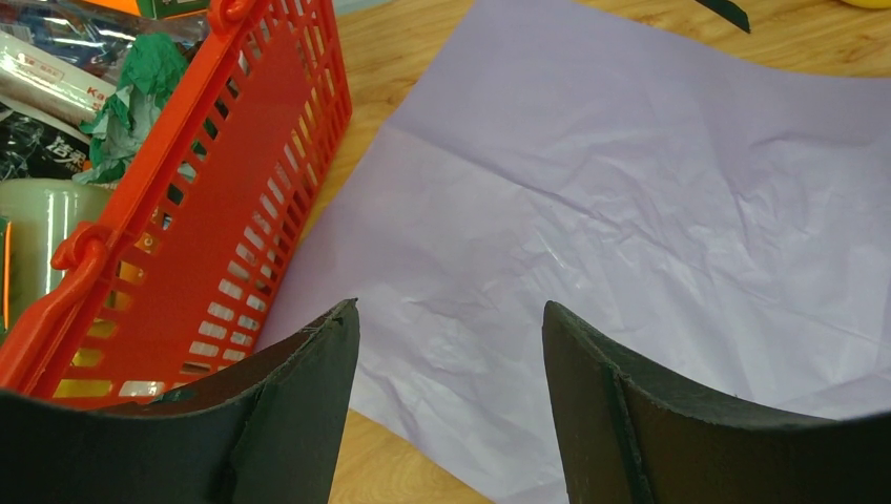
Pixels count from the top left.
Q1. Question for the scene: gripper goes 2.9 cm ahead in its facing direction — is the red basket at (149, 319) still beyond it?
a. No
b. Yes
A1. b. Yes

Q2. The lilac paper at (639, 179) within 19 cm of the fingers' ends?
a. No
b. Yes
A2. a. No

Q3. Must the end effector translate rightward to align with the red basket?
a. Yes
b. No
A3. b. No

